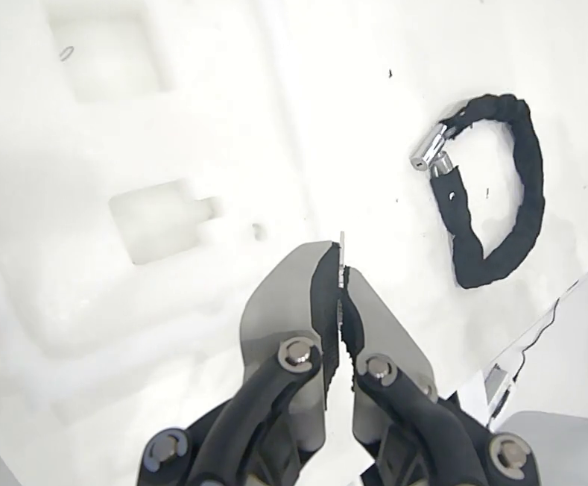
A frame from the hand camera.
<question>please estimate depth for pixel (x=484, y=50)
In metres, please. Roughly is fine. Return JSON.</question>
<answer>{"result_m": 0.38}</answer>
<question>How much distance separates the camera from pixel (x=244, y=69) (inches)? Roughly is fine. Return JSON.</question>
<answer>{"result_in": 9}</answer>
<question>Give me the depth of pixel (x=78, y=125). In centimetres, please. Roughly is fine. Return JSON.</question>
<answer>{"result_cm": 19}</answer>
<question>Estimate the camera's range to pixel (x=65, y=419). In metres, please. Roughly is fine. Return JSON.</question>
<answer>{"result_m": 0.22}</answer>
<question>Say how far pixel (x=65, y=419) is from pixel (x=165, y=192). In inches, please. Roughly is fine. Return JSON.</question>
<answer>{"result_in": 6}</answer>
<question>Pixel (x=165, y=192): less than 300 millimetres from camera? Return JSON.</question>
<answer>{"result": true}</answer>
